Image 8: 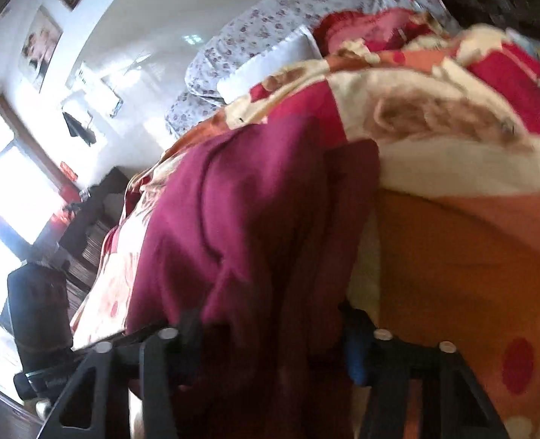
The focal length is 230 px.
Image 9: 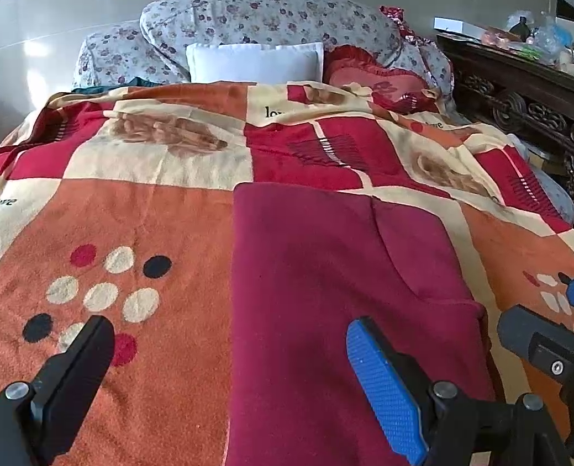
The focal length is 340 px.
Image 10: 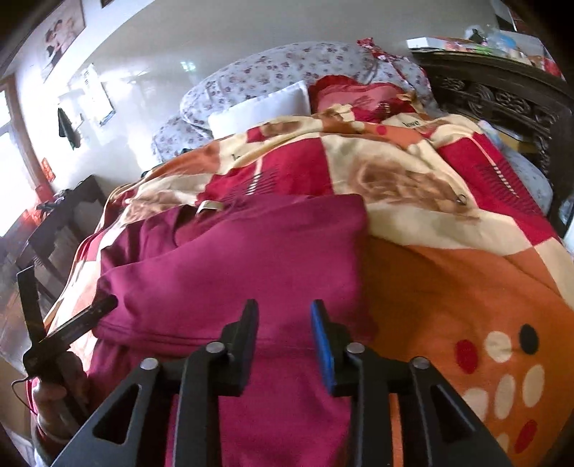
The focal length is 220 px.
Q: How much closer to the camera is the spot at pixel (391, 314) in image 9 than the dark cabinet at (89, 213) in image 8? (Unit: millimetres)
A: 1158
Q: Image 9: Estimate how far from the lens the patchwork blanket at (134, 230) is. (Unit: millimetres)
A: 342
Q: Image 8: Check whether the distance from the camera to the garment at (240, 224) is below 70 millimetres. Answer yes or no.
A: no
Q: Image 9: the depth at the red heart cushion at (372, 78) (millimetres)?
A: 973
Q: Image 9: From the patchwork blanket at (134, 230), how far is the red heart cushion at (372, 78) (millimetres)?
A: 908
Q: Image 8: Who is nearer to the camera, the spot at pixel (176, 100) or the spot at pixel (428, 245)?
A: spot at pixel (428, 245)
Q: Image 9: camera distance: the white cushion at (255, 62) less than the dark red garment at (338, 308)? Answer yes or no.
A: no
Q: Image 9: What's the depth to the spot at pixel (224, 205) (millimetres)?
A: 379
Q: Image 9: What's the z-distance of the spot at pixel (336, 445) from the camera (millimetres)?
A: 149
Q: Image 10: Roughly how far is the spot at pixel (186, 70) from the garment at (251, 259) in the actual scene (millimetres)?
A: 1318
